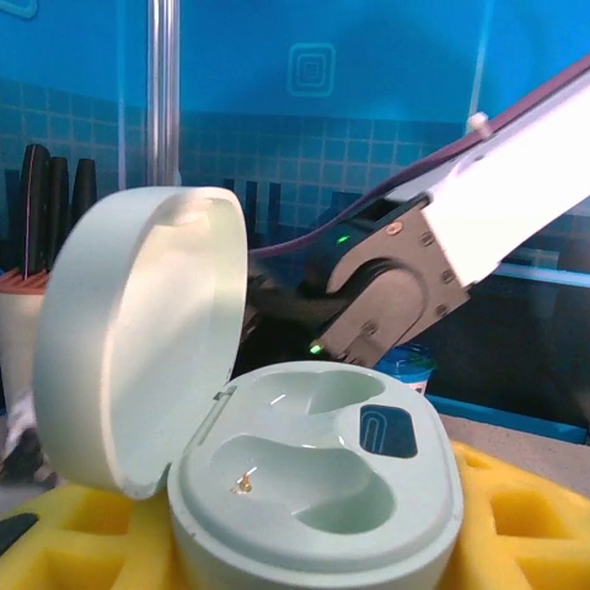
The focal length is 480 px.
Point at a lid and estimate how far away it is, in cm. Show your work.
Position in the image: (132, 396)
Edge pixels: (99, 488), (174, 187)
Size in pixels = √((174 - 99)² + (488 - 187)²) = 310 px
Real size ≈ 4.0 cm
Depth = focal length · real size / size in pixels = 480 · 4.0 / 310 = 6.2 cm
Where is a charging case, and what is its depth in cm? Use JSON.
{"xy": [306, 473], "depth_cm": 6.7}
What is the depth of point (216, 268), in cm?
9.5
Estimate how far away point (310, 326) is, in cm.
22.7
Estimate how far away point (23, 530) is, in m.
0.060
